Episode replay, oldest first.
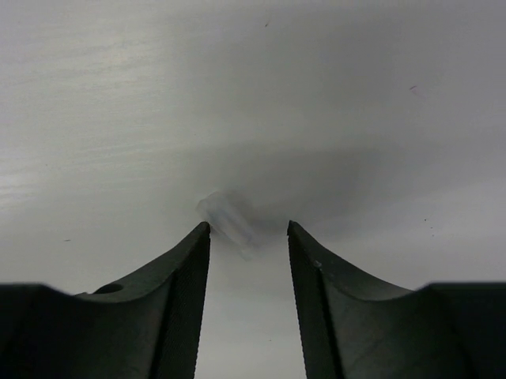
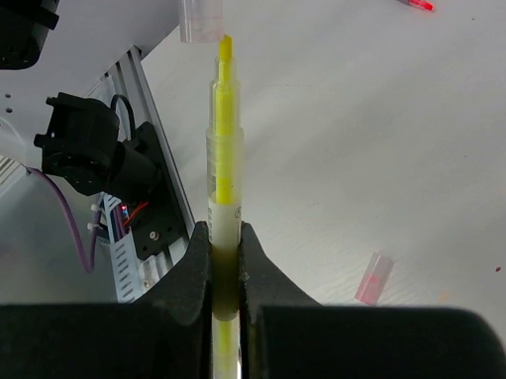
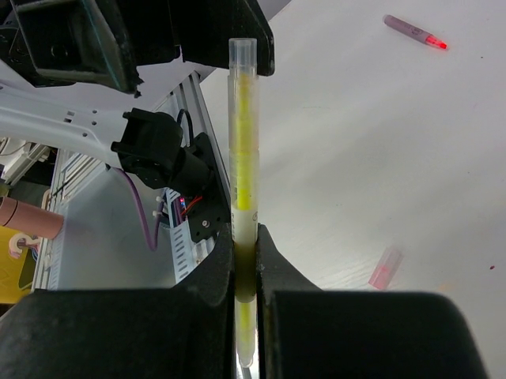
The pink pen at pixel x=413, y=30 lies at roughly 37.5 centimeters from the camera.
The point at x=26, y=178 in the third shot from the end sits 13.2 centimeters from the camera.
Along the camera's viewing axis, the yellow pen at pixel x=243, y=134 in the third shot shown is 9.6 centimeters out.
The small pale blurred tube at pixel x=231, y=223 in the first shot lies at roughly 15.1 centimeters from the camera.
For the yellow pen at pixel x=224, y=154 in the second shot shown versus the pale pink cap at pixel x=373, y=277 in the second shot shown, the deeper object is the pale pink cap.
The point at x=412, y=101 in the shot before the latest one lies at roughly 34.2 centimeters from the camera.
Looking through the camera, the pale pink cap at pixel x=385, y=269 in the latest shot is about 29.0 centimeters away.
